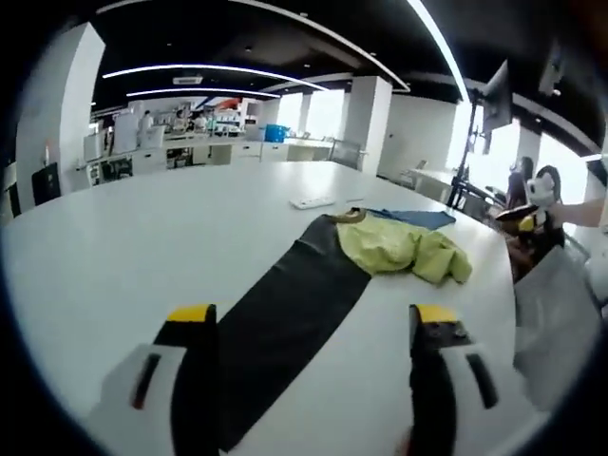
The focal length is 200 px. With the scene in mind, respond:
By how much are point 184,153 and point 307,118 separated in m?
3.946

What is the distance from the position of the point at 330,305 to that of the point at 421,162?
3.572m

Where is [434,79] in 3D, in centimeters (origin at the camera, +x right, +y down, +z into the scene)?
(266.0, -312.4, 283.9)

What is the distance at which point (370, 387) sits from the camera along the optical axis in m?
0.145

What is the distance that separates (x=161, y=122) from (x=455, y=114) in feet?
26.602

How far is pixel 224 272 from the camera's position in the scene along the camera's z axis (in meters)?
0.271

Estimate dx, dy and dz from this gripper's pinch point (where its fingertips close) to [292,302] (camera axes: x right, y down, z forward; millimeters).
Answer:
(-22, 49, 115)

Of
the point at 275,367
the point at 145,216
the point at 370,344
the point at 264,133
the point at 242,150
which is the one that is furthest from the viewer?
the point at 264,133

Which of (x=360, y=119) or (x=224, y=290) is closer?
(x=224, y=290)

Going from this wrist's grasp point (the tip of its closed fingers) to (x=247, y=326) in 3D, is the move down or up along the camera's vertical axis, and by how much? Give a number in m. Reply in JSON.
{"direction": "down", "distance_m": 0.064}

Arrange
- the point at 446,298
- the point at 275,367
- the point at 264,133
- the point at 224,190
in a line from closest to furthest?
the point at 275,367 → the point at 446,298 → the point at 224,190 → the point at 264,133

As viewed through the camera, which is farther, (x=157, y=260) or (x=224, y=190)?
(x=224, y=190)

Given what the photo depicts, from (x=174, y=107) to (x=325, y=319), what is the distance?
699.3cm

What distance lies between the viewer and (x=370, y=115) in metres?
3.803

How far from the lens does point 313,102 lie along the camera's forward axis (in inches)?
221.73

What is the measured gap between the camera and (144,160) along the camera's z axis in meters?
1.510

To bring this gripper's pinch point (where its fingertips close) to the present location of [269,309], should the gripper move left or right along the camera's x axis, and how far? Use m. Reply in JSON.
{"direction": "left", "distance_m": 0.049}

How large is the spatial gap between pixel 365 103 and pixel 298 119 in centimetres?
289.3

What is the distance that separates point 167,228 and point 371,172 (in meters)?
4.820

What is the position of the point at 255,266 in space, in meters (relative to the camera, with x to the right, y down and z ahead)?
(-0.087, 0.066, 0.295)

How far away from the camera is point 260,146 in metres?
2.315

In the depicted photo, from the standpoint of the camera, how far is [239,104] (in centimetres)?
553.1

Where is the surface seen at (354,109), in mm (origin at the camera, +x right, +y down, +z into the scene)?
(1004, -2650, 4033)

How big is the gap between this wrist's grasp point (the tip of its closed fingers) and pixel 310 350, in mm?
104

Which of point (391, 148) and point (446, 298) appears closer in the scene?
point (446, 298)

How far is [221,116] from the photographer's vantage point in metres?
5.104

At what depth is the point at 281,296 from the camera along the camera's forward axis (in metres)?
0.244
